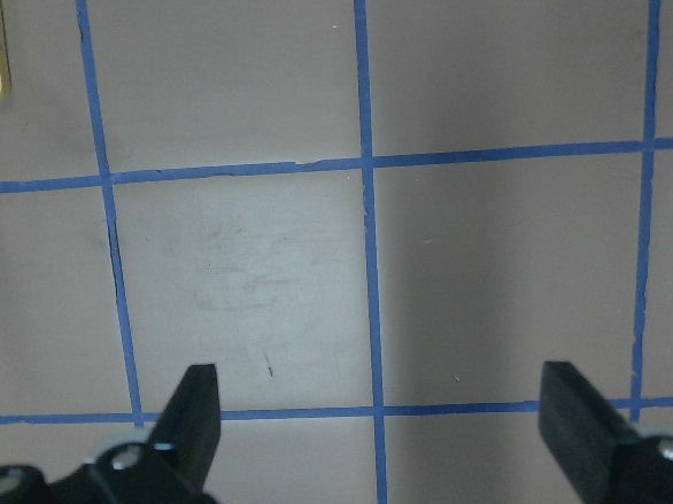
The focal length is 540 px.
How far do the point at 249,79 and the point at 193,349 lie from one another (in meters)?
0.26

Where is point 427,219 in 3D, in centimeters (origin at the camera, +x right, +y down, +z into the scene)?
(8.2, -2.9, 48.3)

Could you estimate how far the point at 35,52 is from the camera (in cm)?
47.5

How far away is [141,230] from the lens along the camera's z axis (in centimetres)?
50.2

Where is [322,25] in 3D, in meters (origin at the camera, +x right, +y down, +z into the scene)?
(-0.012, -0.193, 0.455)

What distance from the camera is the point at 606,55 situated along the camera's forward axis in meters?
0.44

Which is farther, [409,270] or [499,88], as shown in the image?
[409,270]

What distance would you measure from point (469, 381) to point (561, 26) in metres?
0.32

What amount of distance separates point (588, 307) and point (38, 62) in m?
0.54

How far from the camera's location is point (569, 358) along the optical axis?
0.50 m

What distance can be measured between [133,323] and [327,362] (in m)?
0.19

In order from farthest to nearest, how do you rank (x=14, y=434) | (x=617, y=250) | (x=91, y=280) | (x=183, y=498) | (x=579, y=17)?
(x=14, y=434) > (x=91, y=280) > (x=617, y=250) > (x=579, y=17) > (x=183, y=498)

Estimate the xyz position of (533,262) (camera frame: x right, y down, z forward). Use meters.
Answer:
(0.178, 0.009, 0.484)

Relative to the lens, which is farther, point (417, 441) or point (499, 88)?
point (417, 441)

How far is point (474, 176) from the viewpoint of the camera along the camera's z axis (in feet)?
1.55

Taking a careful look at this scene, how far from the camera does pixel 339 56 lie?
459 mm

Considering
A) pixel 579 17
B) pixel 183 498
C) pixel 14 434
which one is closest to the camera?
pixel 183 498

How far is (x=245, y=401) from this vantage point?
1.743 feet

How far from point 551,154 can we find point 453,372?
0.717 ft

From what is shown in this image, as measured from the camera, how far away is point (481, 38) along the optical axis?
448mm

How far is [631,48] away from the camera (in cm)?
44.2

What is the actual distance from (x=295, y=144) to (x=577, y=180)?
249mm
